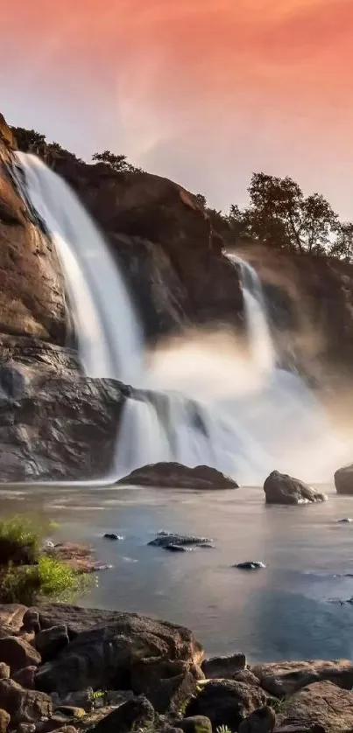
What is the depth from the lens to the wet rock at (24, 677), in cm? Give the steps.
Opposite edges: (12, 677), (35, 677)
Real span across the view: about 22.4 cm
Span in the image = 35 - 12 = 23 px
Focal length: about 720 px
Depth = focal length * real span / span in the image = 720 * 22.4 / 23 = 701.2 cm
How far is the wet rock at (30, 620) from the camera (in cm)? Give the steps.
Opposite edges: (35, 608), (35, 633)
Real span across the view: about 30.0 cm
Span in the image = 633 - 608 = 25 px
Depth = focal length * real span / span in the image = 720 * 30.0 / 25 = 864.0 cm
